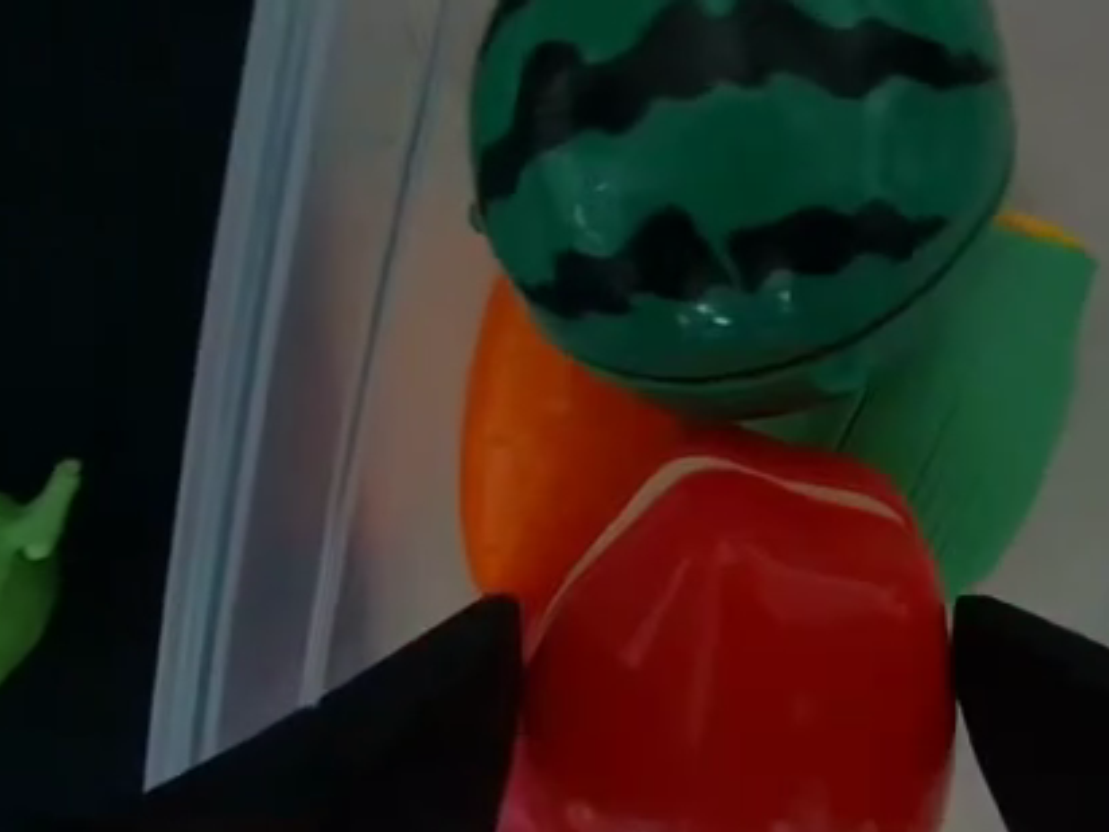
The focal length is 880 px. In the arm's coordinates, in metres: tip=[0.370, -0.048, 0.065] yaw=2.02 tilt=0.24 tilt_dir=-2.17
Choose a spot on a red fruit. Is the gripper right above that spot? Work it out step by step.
Red fruit: at (741, 709)
Where the gripper would land: (741, 644)
Gap right in the picture ≈ 0.000 m
Gap up in the picture ≈ -0.004 m
Picture right, in the arm's axes = (cos(yaw), sin(yaw)) = (cos(2.02), sin(2.02)) = (-0.434, 0.901)
Picture up, in the arm's axes = (-sin(yaw), cos(yaw)) = (-0.901, -0.434)
Move = gap right × picture right + gap up × picture up = 0.000 × (-0.434, 0.901) + (-0.004) × (-0.901, -0.434) = (0.004, 0.002) m
New position = tip + move = (0.370, -0.048) + (0.004, 0.002) = (0.374, -0.046) m
Length of the move = √(0.004² + 0.002²) = 0.004 m
Lined up (within 0.02 m)? 0.004 < 0.02, so yes
